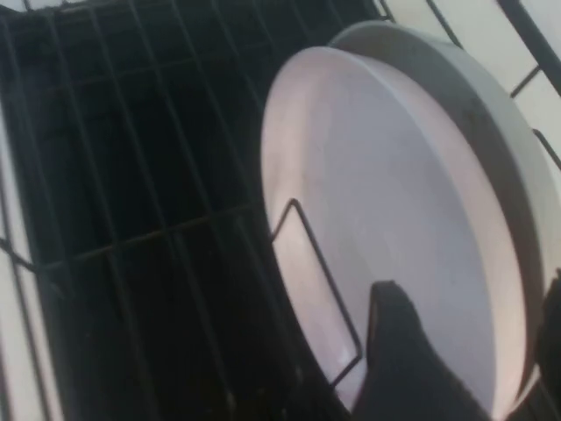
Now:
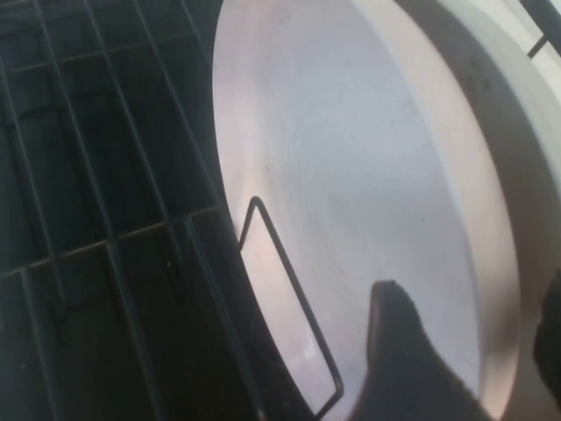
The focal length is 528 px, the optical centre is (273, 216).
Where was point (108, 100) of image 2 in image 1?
[159, 109]
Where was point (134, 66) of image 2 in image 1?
[182, 80]
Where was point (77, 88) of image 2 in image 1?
[133, 98]
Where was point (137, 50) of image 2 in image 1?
[184, 66]
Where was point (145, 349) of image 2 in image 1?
[192, 322]
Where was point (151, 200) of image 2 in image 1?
[196, 197]
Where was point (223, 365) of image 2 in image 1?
[257, 338]
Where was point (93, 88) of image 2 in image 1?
[147, 98]
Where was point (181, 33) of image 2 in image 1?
[222, 52]
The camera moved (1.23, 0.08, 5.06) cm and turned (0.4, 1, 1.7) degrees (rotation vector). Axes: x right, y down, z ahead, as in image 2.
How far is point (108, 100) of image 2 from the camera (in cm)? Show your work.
Match in image 1: (159, 109)
Lens distortion: small
Without the rotation = (159, 109) rotated by (-0.4, -1, -1.7) degrees = (146, 116)
Parallax in x = 146 − 108 = 38 px
Pixels from centre = 146 − 273 = -127 px
Depth = (focal length × move right − pixels from centre × move ahead) / parallax = (528 × 1.23 − (-127) × 5.06) / 38 = (649.44 − (-642.62)) / 38 = 1292.06 / 38 = 34.0 cm
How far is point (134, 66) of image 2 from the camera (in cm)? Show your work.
Match in image 1: (182, 80)
Lens distortion: small
Without the rotation = (182, 80) rotated by (-0.4, -1, -1.7) degrees = (169, 86)
Parallax in x = 169 − 134 = 35 px
Pixels from centre = 169 − 273 = -104 px
Depth = (focal length × move right − pixels from centre × move ahead) / parallax = (528 × 1.23 − (-104) × 5.06) / 35 = (649.44 − (-526.24)) / 35 = 1175.68 / 35 = 33.6 cm
